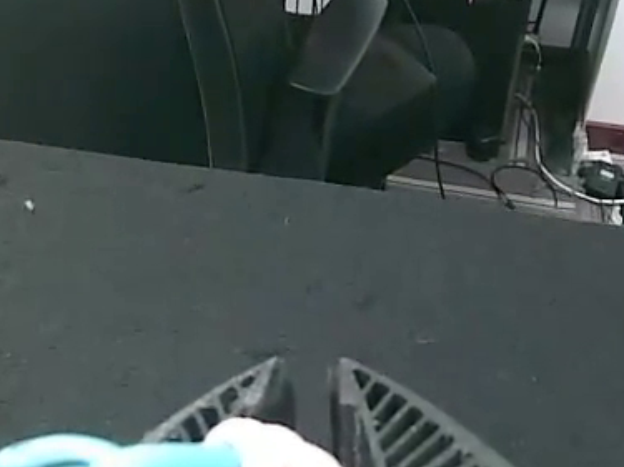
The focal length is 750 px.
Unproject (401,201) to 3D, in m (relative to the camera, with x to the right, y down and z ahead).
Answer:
(0.041, -0.014, 0.342)

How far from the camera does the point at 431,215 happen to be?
0.335 metres

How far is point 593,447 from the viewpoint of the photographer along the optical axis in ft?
0.835

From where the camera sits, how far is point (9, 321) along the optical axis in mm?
308

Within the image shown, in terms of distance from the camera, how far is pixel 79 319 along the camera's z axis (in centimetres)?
30.7

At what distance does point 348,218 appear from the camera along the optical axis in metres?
0.337

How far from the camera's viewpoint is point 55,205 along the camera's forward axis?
0.352m

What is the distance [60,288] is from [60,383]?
4.7 centimetres

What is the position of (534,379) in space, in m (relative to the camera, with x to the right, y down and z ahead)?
(0.083, 0.055, 0.274)

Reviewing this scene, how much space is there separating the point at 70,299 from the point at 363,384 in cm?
21.3

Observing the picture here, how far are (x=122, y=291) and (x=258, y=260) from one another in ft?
0.185

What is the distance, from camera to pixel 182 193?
1.158 feet

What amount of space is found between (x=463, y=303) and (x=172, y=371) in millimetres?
117

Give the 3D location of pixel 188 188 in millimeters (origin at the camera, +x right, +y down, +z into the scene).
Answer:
(-57, -21, 355)

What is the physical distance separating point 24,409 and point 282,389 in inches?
7.29

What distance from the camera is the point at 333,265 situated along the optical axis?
0.318m

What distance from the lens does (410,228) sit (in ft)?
1.083

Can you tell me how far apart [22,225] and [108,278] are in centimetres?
5.4
